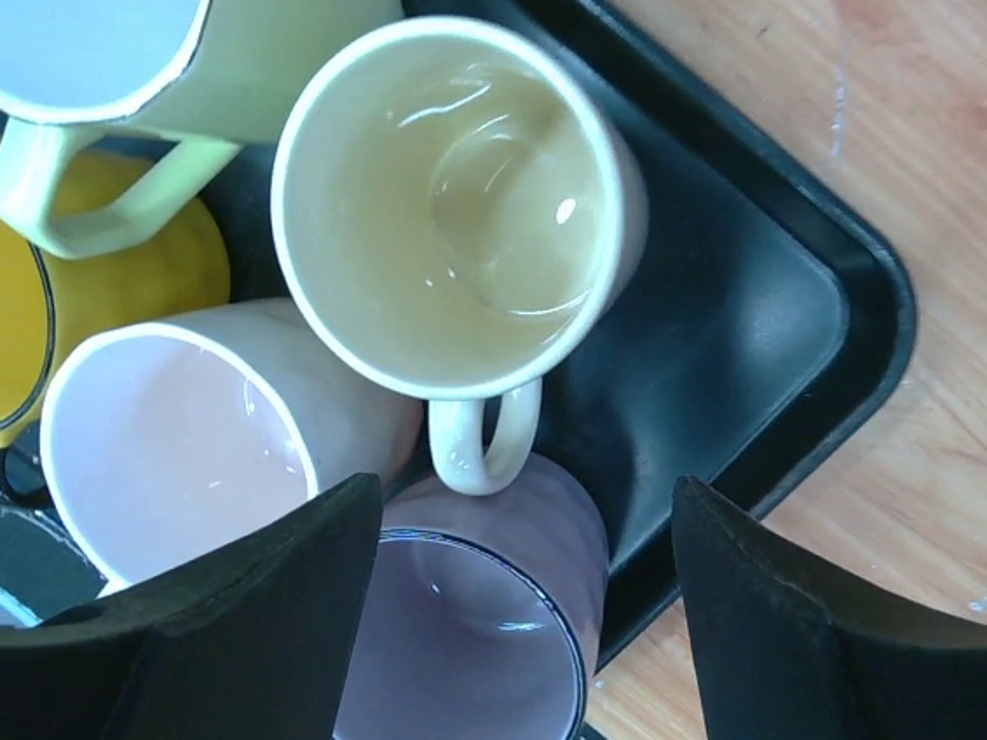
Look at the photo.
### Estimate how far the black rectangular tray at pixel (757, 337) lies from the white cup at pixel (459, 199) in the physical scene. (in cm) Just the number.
11.2

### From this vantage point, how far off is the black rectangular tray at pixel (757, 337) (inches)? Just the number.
9.1

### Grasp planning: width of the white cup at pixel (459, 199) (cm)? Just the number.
7.9

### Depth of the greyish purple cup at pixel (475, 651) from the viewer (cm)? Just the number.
25.9

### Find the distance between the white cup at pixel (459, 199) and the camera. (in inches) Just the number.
9.1

